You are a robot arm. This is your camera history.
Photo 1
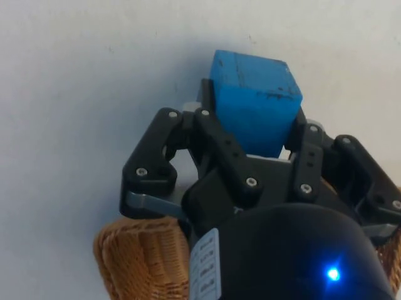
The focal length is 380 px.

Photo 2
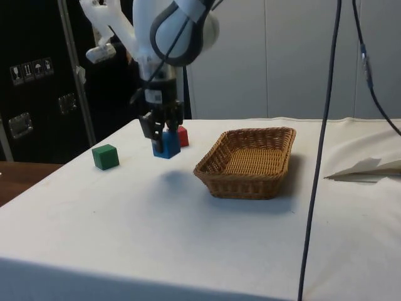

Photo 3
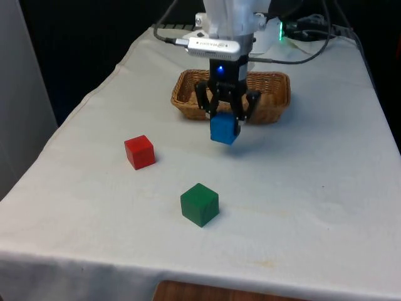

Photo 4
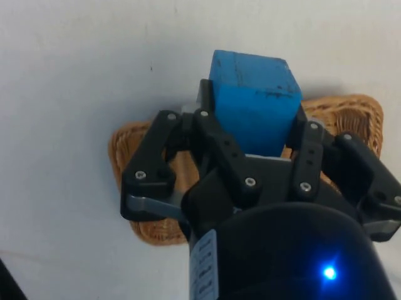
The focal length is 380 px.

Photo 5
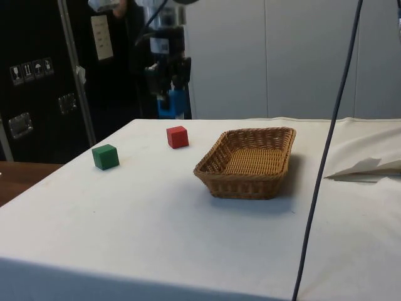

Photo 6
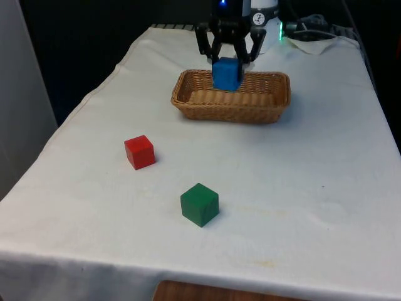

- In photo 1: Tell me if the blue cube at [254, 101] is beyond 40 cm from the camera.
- No.
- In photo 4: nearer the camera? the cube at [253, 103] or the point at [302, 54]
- The cube at [253, 103] is closer.
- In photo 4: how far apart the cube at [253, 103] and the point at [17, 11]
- The distance is about 29.8 cm.
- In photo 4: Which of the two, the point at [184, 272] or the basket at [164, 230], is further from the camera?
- The point at [184, 272], it's more distant.
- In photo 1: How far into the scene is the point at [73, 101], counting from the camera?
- I'd estimate 31.8 cm.
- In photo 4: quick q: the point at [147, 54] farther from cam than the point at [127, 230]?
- No.
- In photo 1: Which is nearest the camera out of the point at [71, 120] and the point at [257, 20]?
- The point at [257, 20], by the look of it.
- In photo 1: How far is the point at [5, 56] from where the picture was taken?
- Depth: 29.2 cm.
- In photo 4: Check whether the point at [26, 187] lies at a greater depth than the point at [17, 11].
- Yes.
